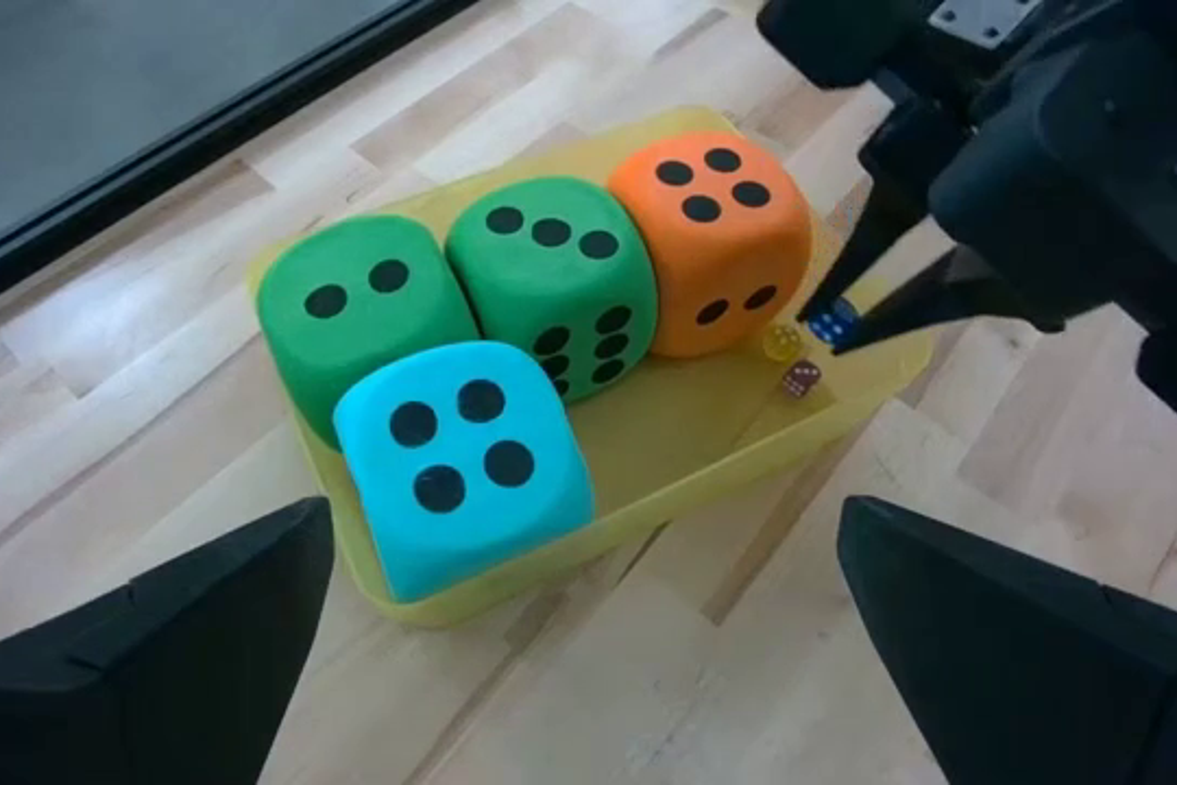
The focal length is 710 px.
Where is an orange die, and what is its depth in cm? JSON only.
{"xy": [709, 240], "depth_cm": 30.2}
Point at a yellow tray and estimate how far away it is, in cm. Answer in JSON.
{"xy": [476, 572], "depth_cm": 23.9}
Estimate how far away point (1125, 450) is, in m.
0.34
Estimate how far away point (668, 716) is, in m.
0.28
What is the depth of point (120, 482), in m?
0.33
